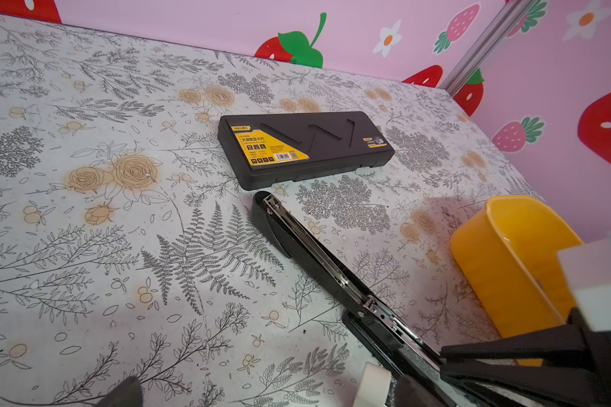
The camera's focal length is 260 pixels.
Which side of the frame should the arm head for if it wants to touch the yellow tray located at 505,246: right or left? Right.
Because of the yellow tray located at 505,246, which side of the frame is the safe lane, left or right? Left.
